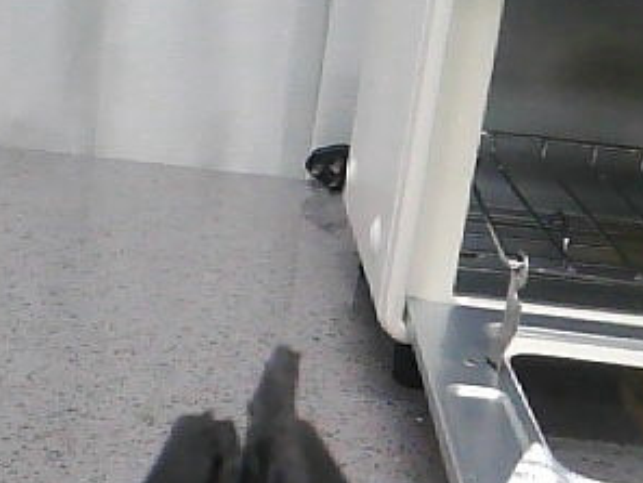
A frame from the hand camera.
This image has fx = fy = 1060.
What distance is the surface at (635, 107) from the camera at?

~0.637 meters

What depth does the camera see the surface at (130, 44) at?

~0.762 meters

depth from camera for the surface at (105, 172)

~0.740 meters

What distance separates the surface at (102, 419) from the camera?

~0.376 meters

What's the 3D distance the surface at (241, 375) to the surface at (347, 83)?

~0.391 meters

What depth would a depth sensor at the camera report for the surface at (282, 146)?

~0.794 meters

Estimate how far from the lens the surface at (347, 83) is.

~0.777 meters

If I'm looking through this camera, how far away is the surface at (241, 375)?

~0.428 meters

